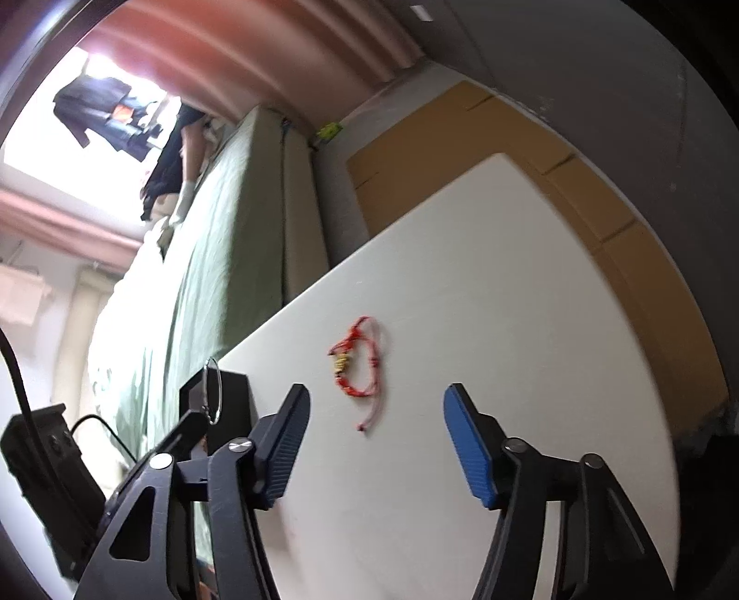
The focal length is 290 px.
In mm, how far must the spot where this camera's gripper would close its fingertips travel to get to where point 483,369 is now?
66

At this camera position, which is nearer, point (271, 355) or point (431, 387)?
point (431, 387)

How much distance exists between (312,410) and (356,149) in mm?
1208

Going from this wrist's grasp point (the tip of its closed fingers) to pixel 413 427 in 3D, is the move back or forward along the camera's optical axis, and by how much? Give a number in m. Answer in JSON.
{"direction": "forward", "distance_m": 0.041}

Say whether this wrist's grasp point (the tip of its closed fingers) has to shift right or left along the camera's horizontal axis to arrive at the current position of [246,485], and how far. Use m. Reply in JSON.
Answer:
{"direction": "left", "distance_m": 0.036}

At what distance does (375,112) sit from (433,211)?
131.0 centimetres

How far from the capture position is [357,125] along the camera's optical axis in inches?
46.72

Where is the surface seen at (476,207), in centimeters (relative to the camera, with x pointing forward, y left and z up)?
(17.9, -7.2, 7.7)

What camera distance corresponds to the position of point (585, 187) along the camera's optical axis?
0.49 meters

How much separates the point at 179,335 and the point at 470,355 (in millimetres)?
659

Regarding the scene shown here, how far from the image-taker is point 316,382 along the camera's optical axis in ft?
0.77

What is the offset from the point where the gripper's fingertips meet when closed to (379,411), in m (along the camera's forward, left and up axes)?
(0.060, -0.003, -0.028)

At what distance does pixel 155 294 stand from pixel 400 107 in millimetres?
1443

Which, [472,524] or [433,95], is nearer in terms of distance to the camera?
[472,524]

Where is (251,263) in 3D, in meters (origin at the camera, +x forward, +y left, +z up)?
(0.555, 0.257, 0.115)

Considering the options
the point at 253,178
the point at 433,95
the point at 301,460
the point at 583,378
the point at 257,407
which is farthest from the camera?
the point at 433,95

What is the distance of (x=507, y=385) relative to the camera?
0.14 m

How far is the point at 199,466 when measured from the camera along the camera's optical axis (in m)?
0.07

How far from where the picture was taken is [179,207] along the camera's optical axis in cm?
110.2

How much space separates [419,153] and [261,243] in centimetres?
63.1

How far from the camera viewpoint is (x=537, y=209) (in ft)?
0.49

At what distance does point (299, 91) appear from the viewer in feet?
3.40

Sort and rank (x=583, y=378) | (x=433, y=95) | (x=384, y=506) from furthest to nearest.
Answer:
1. (x=433, y=95)
2. (x=384, y=506)
3. (x=583, y=378)

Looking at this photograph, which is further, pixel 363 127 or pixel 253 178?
pixel 363 127

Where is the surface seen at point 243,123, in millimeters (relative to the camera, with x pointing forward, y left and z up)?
(1029, 627, 933)

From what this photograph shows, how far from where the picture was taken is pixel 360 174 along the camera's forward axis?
3.383 ft

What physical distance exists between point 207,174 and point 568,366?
154.3 cm
